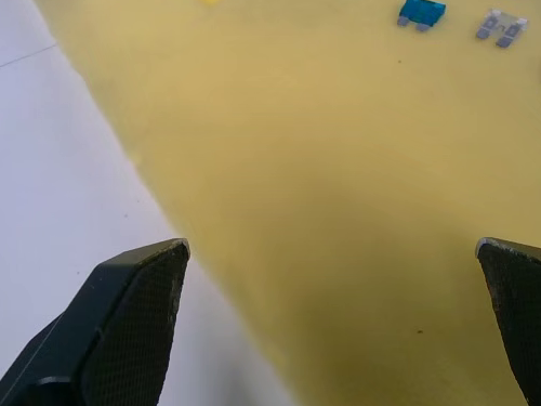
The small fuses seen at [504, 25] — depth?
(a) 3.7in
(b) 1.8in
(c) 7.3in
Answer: (c) 7.3in
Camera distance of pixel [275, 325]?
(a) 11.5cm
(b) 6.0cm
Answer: (a) 11.5cm
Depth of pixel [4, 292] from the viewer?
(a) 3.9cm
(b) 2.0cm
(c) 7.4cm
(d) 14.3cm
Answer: (d) 14.3cm
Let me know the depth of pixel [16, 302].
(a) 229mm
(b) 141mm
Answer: (b) 141mm
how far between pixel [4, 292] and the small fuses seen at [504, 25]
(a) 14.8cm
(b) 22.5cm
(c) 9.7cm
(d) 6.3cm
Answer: (b) 22.5cm
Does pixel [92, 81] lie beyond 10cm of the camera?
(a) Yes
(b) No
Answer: (a) Yes
